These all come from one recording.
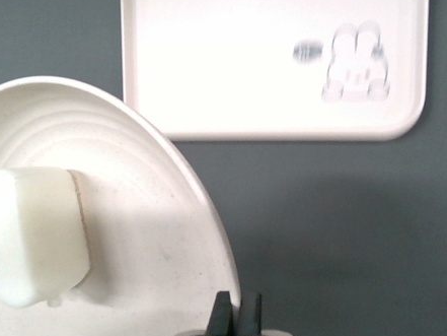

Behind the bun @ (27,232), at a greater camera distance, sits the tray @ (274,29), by 8.4 inches.
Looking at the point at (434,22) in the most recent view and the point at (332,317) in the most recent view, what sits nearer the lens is the point at (434,22) in the most recent view.
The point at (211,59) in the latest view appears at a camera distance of 15.7 inches.
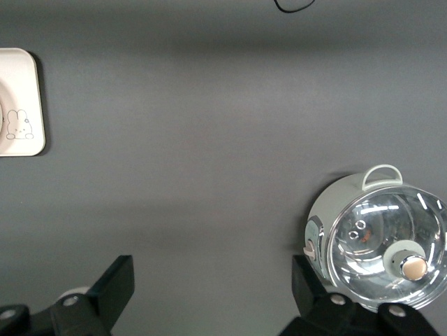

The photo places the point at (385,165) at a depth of 19.0 inches.
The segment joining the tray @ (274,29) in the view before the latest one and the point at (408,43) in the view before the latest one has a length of 4.8 inches.
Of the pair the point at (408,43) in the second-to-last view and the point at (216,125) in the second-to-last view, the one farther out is the point at (216,125) in the second-to-last view.
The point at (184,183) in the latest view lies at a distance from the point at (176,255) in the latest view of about 6.7 inches.
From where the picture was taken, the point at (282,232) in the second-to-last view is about 15.0 inches away.
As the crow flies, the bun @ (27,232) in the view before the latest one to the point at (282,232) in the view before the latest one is 10.3 inches.
